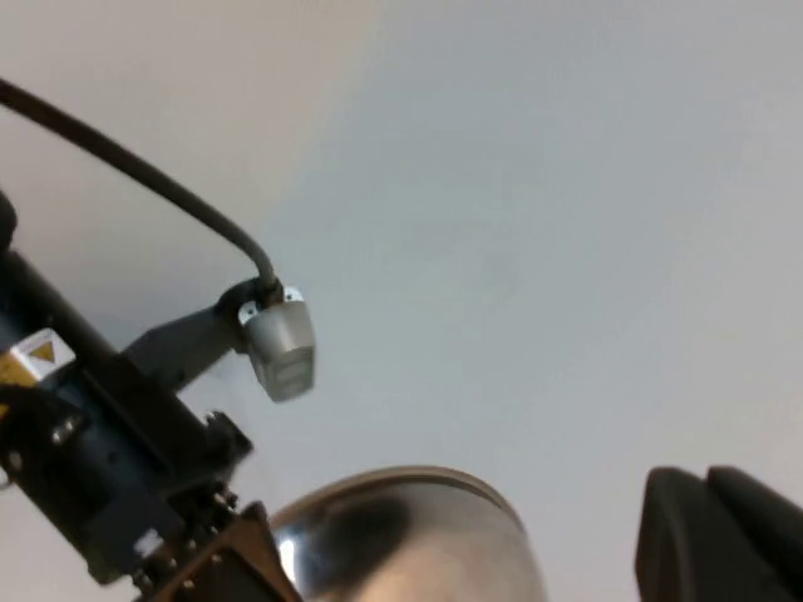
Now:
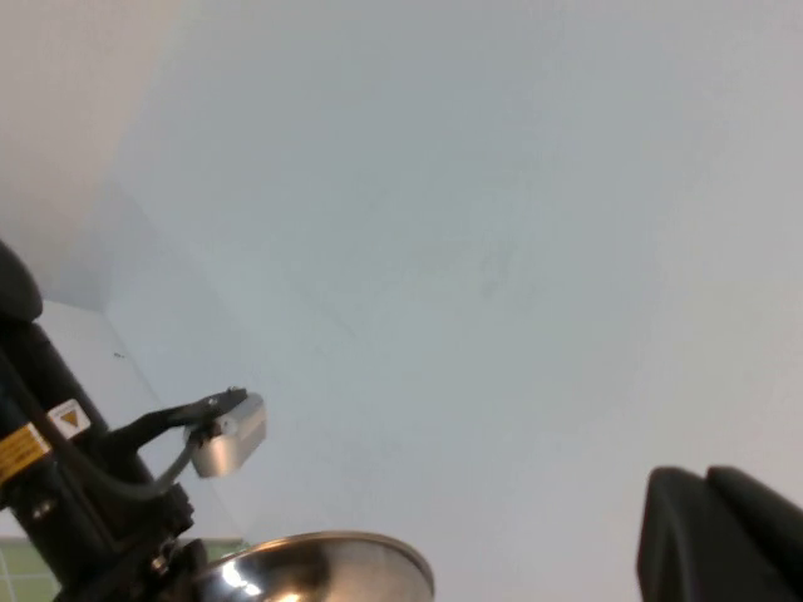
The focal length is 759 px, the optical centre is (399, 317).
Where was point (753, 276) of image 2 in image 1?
out of view
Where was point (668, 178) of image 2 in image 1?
out of view
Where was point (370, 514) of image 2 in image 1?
out of view
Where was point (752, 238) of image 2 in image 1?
out of view
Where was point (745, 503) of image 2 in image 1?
on the gripper
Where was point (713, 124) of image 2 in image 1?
out of view
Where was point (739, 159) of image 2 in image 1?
out of view
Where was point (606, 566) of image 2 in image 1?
out of view
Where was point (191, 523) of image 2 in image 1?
on the gripper
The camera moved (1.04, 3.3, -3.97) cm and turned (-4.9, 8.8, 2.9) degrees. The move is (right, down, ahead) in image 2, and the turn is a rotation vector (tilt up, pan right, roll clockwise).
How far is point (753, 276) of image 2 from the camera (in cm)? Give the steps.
In image 1: out of view, so can't triangulate
Depth by eye ≈ 63.2 cm
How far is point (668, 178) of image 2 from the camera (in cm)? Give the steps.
In image 1: out of view, so can't triangulate
Depth by eye ≈ 67.0 cm
